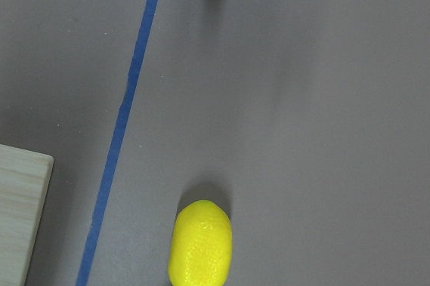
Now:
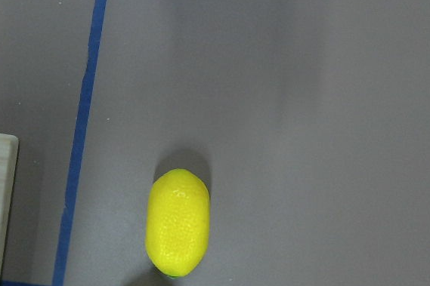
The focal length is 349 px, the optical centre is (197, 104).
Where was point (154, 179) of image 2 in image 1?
[179, 207]
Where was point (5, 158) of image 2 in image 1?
[41, 178]
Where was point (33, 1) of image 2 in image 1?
[80, 29]
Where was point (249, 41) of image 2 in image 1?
[278, 83]
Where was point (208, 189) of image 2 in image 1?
[229, 219]
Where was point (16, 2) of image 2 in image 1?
[63, 29]
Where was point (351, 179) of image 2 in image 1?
[361, 220]
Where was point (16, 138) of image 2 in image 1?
[52, 158]
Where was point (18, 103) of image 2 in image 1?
[57, 124]
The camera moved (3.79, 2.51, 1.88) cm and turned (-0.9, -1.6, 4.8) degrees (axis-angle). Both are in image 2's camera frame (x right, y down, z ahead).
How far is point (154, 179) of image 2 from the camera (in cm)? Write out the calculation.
In image 1: (179, 207)
Lens distortion: small
Without the rotation = (179, 207) rotated by (0.9, 1.6, -4.8) degrees = (197, 202)
Disparity in x = 197 - 154 = 43 px
Pixels from centre = 197 - 197 = 0 px
Depth = (focal length * move right - pixels from centre * move ahead) / disparity = (349 * 3.79 - 0 * 1.88) / 43 = (1322.71 - 0) / 43 = 1322.71 / 43 = 30.8 cm
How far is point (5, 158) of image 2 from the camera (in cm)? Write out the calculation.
In image 1: (41, 178)
Lens distortion: small
Without the rotation = (41, 178) rotated by (0.9, 1.6, -4.8) degrees = (59, 184)
Disparity in x = 59 - 5 = 54 px
Pixels from centre = 59 - 197 = -138 px
Depth = (focal length * move right - pixels from centre * move ahead) / disparity = (349 * 3.79 - (-138) * 1.88) / 54 = (1322.71 - (-259.44)) / 54 = 1582.15 / 54 = 29.3 cm
